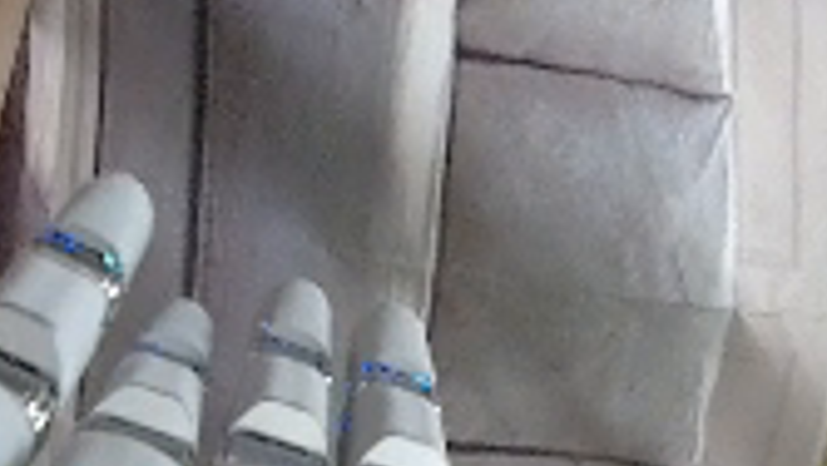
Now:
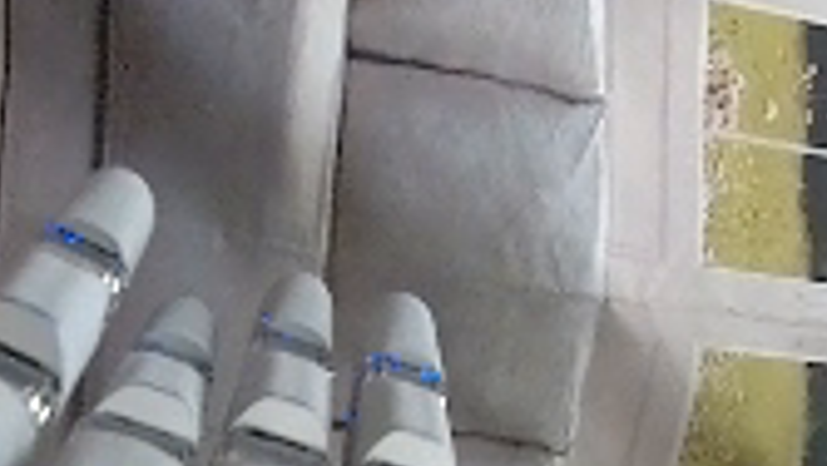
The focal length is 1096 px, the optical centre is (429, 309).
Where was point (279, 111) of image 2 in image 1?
[384, 117]
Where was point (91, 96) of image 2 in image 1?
[190, 106]
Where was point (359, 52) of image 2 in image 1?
[469, 51]
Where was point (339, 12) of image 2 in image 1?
[447, 9]
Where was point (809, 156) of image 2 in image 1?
out of view
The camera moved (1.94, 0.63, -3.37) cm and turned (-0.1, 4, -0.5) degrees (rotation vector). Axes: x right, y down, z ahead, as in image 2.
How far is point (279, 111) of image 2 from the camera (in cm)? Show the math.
Same point in image 1: (384, 117)
Lens distortion: small, but non-square pixels can throw off triangulation
Depth ≈ 56.4 cm
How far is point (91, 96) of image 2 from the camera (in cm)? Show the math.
Same point in image 1: (190, 106)
Lens distortion: small, but non-square pixels can throw off triangulation
Depth ≈ 56.3 cm
